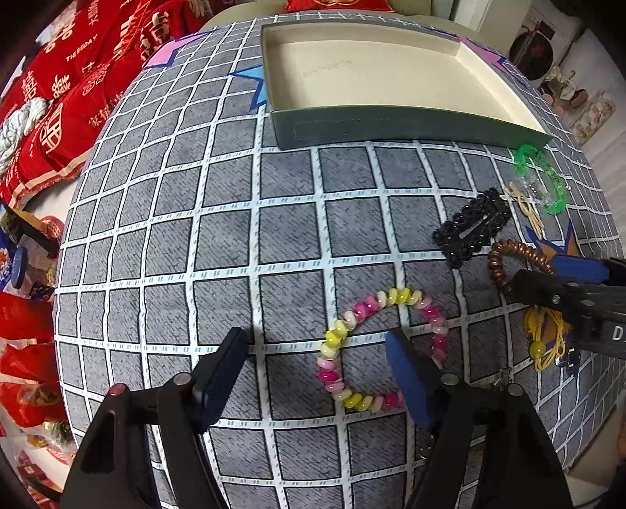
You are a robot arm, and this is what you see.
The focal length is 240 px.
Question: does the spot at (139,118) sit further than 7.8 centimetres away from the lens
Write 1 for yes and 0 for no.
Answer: 1

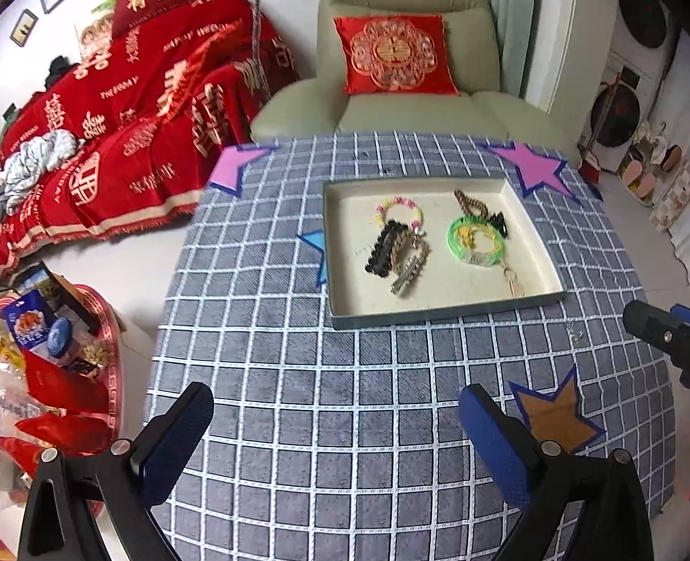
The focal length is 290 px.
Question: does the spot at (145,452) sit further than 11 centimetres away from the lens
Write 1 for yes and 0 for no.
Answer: 0

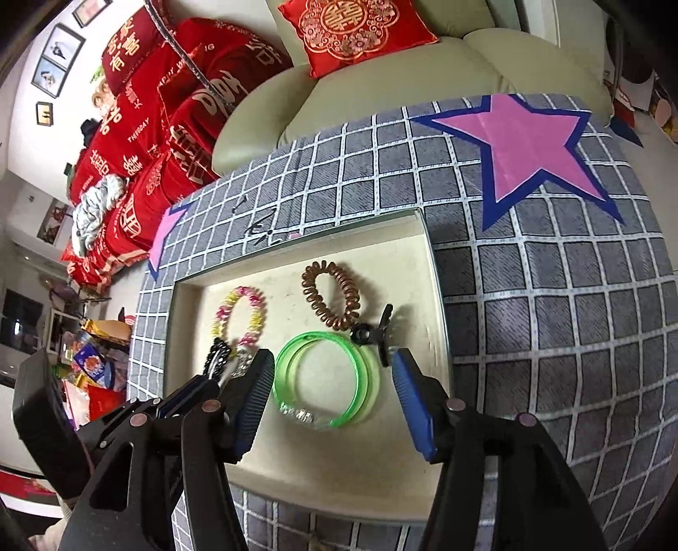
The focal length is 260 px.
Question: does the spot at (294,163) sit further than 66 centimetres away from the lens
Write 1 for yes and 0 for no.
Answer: 0

